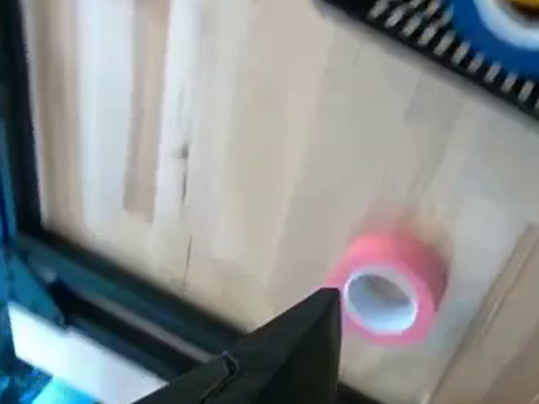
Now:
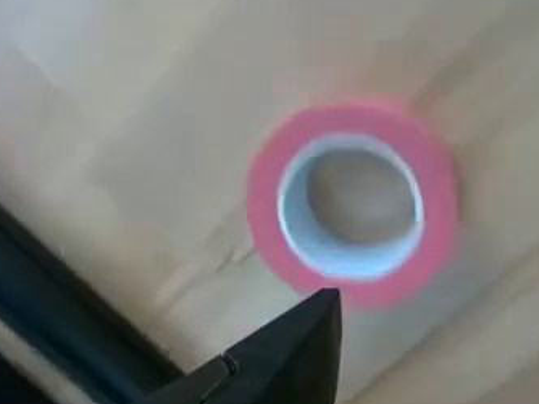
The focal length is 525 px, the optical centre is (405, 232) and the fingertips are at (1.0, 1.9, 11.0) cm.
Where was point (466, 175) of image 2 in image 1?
[442, 254]
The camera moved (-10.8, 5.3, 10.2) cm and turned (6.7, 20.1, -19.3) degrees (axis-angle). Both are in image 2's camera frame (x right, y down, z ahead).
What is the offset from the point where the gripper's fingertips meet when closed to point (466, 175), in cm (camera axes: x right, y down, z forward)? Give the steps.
Same point in image 1: (442, 254)
Lens distortion: small
With the camera's turn undone = (442, 254) rotated by (-6.7, -20.1, 19.3) degrees = (236, 297)
Disparity in x = 236 - 466 = -230 px
Pixels from centre = 236 - 405 = -169 px
Depth = (focal length * move right - pixels from centre * move ahead) / disparity = (525 * (-10.8) - (-169) * 10.2) / (-230) = (-5670 - (-1723.8)) / (-230) = -3946.2 / (-230) = 17.2 cm
Right of the camera = (x - centre x) * depth / focal length = (466 - 405) * 17.2 / 525 = 2.0 cm
Down from the camera = (y - centre y) * depth / focal length = (175 - 232) * 17.2 / 525 = -1.9 cm
Offset = (right, down, depth) - fingertips = (2.0, -1.9, 17.2) - (1.0, 1.9, 11.0) = (1.0, -3.8, 6.2) cm
Between the fingers? no
